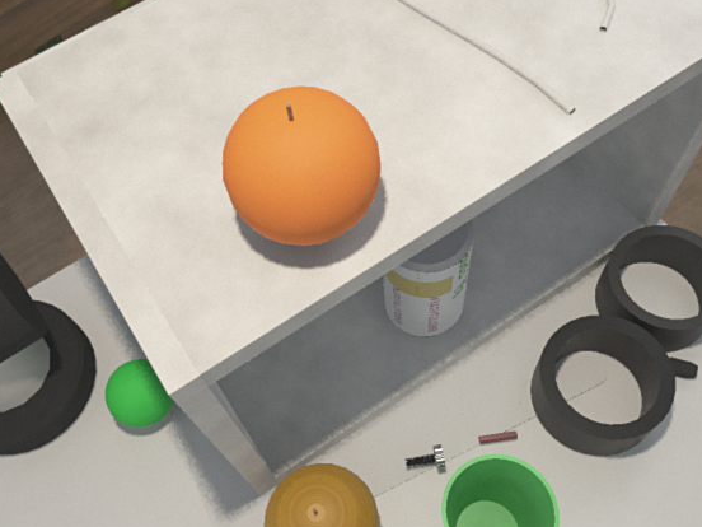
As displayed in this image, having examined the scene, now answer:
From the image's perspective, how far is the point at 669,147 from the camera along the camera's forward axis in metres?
0.564

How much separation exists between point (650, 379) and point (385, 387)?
8.05 inches

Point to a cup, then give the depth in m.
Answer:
[500, 514], 0.554 m

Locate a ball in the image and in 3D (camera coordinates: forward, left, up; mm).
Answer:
(136, 395), at (567, 166, -102)

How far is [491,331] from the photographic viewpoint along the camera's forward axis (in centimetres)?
60.9

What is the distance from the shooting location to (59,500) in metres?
0.587

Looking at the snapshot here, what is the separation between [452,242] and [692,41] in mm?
190

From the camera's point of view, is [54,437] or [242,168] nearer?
[242,168]

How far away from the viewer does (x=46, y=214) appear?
5.935 feet

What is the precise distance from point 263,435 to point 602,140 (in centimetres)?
37.5

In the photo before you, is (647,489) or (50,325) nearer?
(647,489)

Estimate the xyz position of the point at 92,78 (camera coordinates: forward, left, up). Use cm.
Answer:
(46.1, 16.2, 11.5)

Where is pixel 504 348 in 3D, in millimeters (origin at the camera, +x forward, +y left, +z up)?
(620, -129, -71)

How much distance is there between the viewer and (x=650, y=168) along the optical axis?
597mm

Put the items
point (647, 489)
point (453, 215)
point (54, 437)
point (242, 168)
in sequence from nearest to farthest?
1. point (242, 168)
2. point (453, 215)
3. point (647, 489)
4. point (54, 437)

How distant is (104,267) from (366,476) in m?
0.286

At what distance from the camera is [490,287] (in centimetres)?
62.9

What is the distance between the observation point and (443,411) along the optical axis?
1.960ft

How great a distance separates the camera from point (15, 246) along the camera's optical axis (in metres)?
1.771
